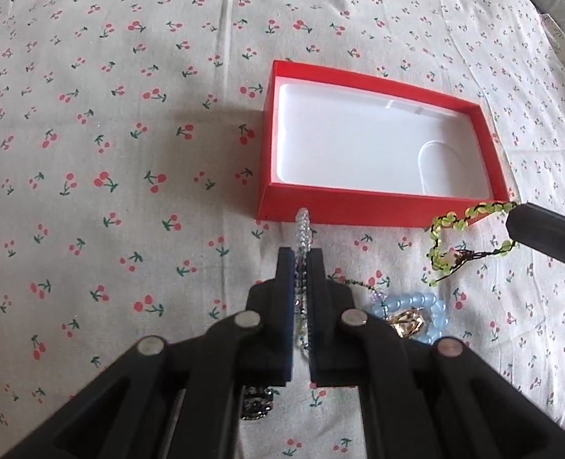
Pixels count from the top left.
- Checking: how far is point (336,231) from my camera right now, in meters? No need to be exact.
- Approximately 0.21 meters.
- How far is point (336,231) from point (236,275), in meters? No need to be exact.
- Approximately 0.07 meters.
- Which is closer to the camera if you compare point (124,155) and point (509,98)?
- Point (124,155).
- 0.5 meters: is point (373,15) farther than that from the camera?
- No.
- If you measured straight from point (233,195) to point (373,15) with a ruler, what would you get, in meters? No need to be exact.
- Approximately 0.26 meters.
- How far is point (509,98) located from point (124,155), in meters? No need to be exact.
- Approximately 0.44 meters.
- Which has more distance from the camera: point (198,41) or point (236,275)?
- Point (198,41).
